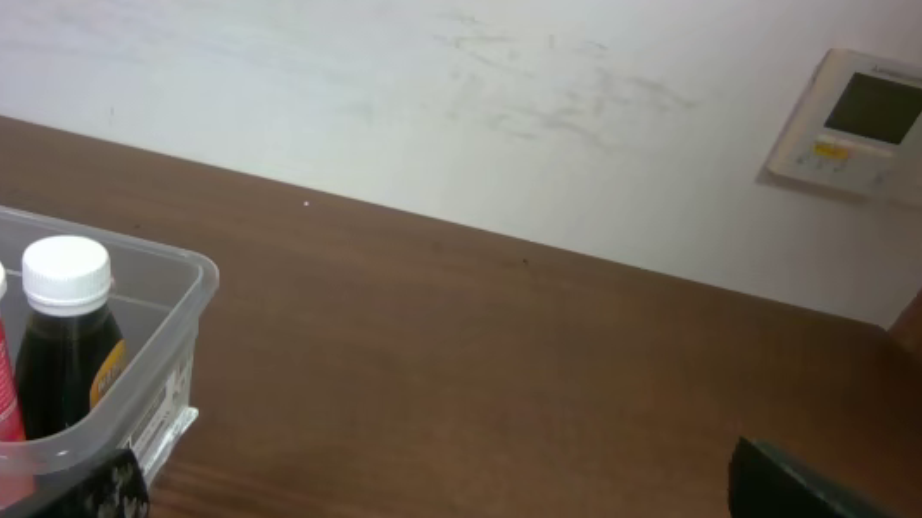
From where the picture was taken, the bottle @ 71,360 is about 23 cm away.
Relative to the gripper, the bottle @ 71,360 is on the left.
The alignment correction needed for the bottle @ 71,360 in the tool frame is 14 cm left and 5 cm down.
